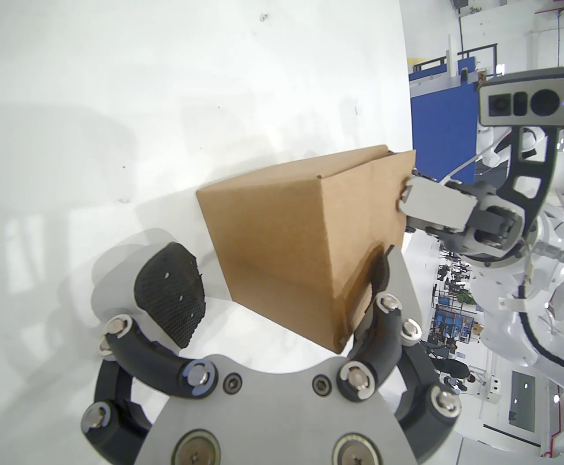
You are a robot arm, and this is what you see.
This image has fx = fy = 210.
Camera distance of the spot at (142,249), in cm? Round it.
about 10 centimeters
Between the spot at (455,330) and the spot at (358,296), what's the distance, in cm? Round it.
about 691 centimeters
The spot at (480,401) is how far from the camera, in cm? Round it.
about 471 centimeters
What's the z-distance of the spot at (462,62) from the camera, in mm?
about 1903 millimeters
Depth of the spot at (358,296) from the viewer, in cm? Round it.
about 10 centimeters
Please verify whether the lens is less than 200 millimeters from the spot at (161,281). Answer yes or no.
yes
